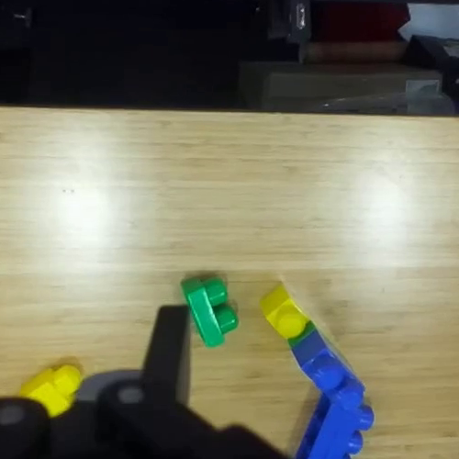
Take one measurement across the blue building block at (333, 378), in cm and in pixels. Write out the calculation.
Physical size ≈ 8.2 cm
Edges: (301, 338), (356, 407)
Size in pixels = √((356 - 301)² + (407 - 338)²) = 88 px
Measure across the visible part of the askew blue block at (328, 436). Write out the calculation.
Physical size ≈ 6.1 cm
Edges: (308, 427), (360, 450)
Size in pixels = √((360 - 308)² + (450 - 427)²) = 57 px
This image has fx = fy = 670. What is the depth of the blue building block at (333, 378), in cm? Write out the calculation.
Depth = focal length × physical size / size in pixels = 670 × 8.2 / 88 = 62.4 cm
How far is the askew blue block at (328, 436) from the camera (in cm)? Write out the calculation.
Depth = focal length × physical size / size in pixels = 670 × 6.1 / 57 = 71.7 cm
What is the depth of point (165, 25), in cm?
152.0
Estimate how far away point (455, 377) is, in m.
0.757
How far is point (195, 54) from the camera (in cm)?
155.8
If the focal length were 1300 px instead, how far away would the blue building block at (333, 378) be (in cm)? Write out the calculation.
Depth = focal length × physical size / size in pixels = 1300 × 8.2 / 88 = 121.1 cm
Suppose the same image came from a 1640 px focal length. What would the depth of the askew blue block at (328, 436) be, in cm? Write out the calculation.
Depth = focal length × physical size / size in pixels = 1640 × 6.1 / 57 = 175.5 cm
